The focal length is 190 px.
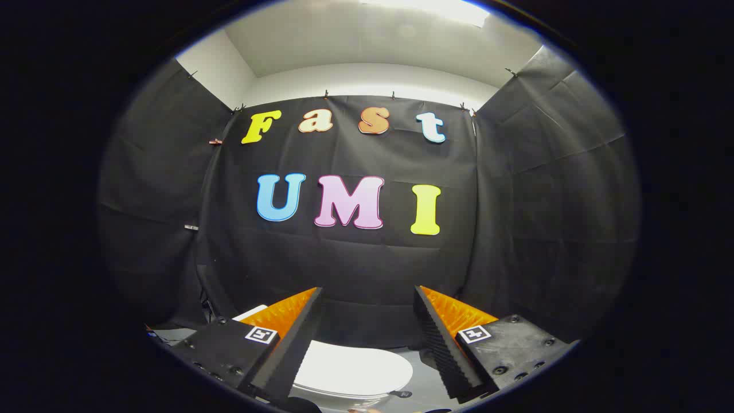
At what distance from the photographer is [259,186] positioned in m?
1.005

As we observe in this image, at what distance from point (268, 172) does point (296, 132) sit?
374 mm

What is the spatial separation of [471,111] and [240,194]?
6.494 ft

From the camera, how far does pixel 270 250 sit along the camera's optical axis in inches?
37.33

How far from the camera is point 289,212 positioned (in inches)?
38.67

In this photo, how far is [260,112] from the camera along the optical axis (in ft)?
3.751

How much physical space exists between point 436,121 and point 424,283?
1301mm

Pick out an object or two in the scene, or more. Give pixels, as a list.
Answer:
- pale grey floor (427, 381)
- white toilet lid (351, 370)
- stand (209, 295)

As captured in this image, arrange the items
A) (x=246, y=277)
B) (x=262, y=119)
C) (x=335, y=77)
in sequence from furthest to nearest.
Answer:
1. (x=335, y=77)
2. (x=262, y=119)
3. (x=246, y=277)

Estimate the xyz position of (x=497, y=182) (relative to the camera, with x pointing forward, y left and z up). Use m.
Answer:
(0.948, -0.758, 0.218)

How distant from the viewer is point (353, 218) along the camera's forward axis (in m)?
0.992

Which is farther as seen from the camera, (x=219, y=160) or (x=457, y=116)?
(x=457, y=116)

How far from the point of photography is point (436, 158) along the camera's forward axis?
1140mm

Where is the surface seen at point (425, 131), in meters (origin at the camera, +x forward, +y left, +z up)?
(1.191, -0.377, 0.676)

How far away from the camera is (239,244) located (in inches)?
37.17

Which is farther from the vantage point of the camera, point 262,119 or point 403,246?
point 262,119

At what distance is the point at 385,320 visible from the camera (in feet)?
2.971

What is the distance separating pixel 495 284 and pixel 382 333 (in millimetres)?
710
